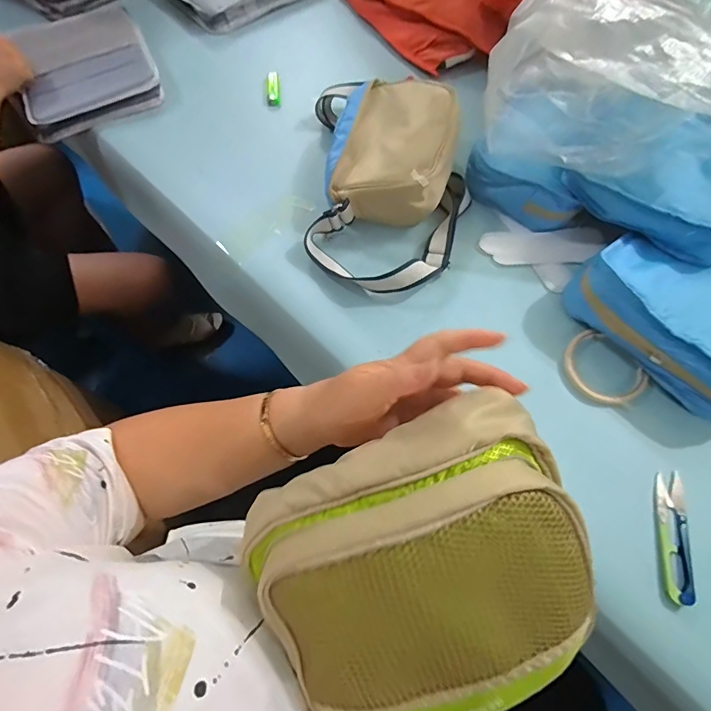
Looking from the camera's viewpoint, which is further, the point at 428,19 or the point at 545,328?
the point at 428,19

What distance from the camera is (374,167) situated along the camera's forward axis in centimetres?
53.1

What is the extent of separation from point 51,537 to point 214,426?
12.1cm

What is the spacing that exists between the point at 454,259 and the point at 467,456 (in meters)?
0.364

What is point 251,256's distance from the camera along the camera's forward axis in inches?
22.14

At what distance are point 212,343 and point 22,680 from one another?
1.187 metres

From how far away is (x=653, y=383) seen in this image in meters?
0.455

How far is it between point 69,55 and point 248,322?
0.615m

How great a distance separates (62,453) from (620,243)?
591 millimetres

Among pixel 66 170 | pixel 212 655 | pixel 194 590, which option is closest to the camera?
pixel 212 655

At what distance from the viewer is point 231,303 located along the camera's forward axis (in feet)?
1.889

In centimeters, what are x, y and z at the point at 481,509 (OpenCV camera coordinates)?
(6.8, 8.3, 21.9)

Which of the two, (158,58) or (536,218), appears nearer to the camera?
(536,218)

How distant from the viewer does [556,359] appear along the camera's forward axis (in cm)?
47.7

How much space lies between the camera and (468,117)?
71.7 centimetres

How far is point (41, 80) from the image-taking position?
26.62 inches

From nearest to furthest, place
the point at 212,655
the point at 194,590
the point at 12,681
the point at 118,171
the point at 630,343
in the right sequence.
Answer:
the point at 12,681
the point at 212,655
the point at 194,590
the point at 630,343
the point at 118,171

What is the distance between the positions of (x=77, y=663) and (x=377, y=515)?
0.155 metres

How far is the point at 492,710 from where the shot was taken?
0.776ft

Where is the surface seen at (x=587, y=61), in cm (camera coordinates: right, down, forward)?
(23.4, -29.7, 41.1)

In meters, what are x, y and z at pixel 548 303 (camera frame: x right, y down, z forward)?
(0.243, -0.065, 0.511)

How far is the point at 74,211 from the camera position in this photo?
3.729 feet

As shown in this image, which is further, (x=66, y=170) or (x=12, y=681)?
(x=66, y=170)
